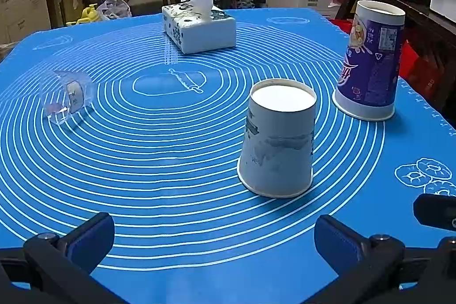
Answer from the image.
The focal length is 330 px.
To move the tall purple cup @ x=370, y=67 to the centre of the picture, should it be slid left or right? Left
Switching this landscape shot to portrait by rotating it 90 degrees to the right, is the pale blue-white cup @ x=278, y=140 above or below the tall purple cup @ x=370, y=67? Above
